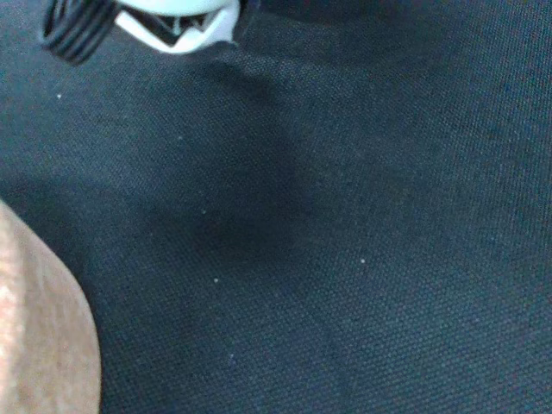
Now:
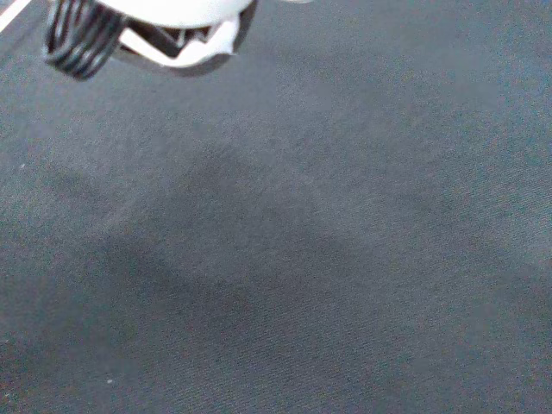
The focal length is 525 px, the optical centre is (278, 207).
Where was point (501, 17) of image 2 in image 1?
out of view
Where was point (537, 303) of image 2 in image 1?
out of view
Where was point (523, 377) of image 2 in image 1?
out of view
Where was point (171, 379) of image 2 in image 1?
[448, 260]
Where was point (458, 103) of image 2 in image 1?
out of view
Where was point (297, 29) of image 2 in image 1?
out of view
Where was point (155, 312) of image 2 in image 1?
[402, 173]
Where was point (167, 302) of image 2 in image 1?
[417, 159]
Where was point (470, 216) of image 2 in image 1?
out of view
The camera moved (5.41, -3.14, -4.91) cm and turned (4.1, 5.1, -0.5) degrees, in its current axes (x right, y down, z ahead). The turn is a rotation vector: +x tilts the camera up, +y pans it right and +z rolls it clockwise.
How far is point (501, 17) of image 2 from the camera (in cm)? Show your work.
In image 1: out of view, so can't triangulate
Depth ≈ 24.7 cm
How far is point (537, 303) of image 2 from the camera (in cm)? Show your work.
In image 1: out of view, so can't triangulate
Depth ≈ 16.8 cm
